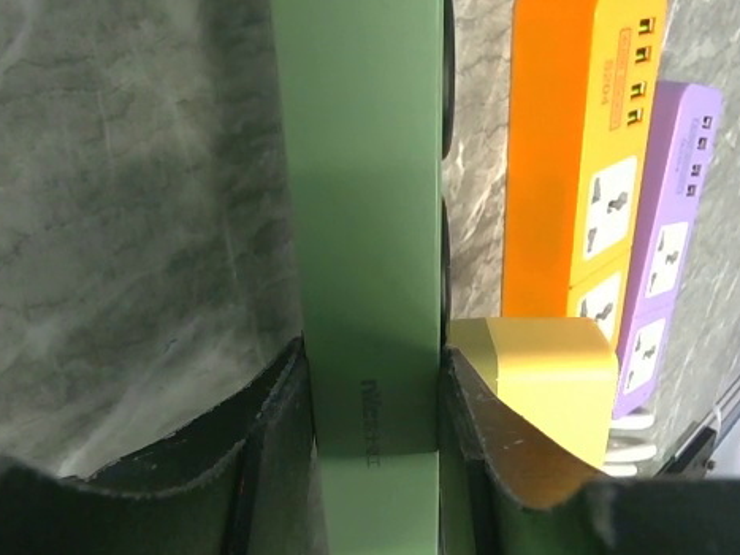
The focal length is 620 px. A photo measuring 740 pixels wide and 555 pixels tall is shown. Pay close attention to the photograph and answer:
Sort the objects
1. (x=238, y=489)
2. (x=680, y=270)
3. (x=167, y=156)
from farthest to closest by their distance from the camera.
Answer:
(x=680, y=270), (x=167, y=156), (x=238, y=489)

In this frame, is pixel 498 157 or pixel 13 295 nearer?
pixel 13 295

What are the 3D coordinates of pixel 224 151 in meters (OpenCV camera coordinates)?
(-0.034, -0.030, 0.150)

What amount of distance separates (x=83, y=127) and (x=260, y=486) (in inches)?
3.30

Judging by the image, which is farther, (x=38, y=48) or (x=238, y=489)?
(x=38, y=48)

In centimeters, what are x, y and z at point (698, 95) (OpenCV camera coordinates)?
(14.0, -7.7, 25.5)

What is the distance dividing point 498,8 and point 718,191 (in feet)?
0.925

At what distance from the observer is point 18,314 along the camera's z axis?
0.425ft

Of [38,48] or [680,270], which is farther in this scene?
[680,270]

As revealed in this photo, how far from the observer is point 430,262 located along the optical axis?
12.0 centimetres

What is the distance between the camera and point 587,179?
0.212 m

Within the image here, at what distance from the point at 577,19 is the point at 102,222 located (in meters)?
0.150

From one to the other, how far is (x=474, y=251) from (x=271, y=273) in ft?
0.295

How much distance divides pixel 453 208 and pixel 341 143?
109 mm

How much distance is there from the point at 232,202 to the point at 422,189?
60 millimetres

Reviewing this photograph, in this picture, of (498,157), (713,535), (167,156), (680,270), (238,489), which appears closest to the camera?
(713,535)

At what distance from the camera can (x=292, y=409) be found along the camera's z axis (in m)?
0.107

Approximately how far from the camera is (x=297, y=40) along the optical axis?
0.344 ft

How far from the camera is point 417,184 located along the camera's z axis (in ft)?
0.373

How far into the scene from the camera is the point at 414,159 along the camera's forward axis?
0.367ft

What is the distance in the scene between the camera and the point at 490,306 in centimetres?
25.0

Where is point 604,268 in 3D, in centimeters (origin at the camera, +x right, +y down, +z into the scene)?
(9.4, -0.3, 24.2)

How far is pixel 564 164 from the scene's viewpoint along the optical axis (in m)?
0.210
